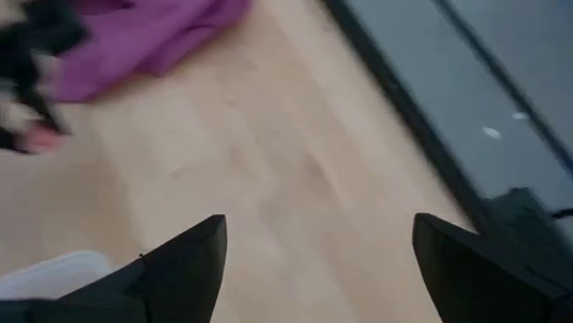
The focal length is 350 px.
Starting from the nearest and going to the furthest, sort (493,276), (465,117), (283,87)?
(493,276), (283,87), (465,117)

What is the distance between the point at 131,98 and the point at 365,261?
0.295 metres

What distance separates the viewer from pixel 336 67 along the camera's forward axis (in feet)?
1.354

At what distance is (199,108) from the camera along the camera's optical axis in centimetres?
37.2

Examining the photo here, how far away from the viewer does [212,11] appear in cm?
37.2

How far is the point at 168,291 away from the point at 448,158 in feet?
1.208

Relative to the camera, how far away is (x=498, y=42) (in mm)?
1646

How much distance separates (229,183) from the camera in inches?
13.65

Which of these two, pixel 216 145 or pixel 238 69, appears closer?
pixel 216 145

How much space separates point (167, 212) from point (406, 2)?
5.619ft

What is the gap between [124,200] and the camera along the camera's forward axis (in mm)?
327

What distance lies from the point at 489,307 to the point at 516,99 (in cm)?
178.3

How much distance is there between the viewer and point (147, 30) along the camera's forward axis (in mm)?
365

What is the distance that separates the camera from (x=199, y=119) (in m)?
0.367

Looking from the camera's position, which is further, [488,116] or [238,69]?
[488,116]

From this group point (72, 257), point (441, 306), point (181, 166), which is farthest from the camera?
point (181, 166)

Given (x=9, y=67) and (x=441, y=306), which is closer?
(x=441, y=306)

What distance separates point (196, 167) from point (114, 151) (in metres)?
0.083

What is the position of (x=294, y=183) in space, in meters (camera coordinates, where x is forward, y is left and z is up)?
(0.355, -0.008, -0.023)

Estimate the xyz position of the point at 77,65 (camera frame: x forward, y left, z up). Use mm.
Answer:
(359, 219, 100)

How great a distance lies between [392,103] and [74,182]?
345 mm

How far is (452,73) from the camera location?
5.060 ft

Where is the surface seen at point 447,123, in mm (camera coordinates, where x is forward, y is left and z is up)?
(1446, -675, 160)
